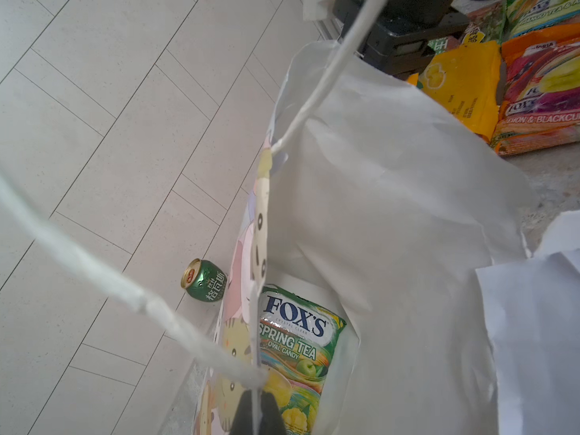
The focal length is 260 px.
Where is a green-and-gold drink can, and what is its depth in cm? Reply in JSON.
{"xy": [203, 280], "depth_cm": 42.7}
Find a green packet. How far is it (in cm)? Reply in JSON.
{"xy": [301, 329], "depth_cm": 24.4}
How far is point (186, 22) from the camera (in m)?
0.50
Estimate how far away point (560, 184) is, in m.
0.24
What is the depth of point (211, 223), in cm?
55.9
